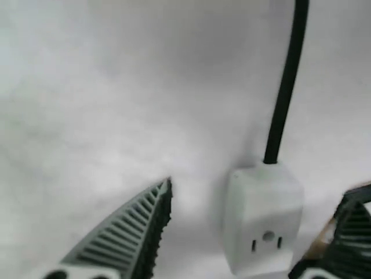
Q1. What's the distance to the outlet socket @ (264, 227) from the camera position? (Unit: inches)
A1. Close to 4.0 in.

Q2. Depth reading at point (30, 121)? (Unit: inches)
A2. Its depth is about 3.8 in.

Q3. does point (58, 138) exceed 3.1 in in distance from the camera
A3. Yes.

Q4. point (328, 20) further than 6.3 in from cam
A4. No.

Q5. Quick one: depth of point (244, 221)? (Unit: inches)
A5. I'd estimate 4.0 in.

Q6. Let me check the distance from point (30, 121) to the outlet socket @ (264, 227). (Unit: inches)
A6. 3.8 in

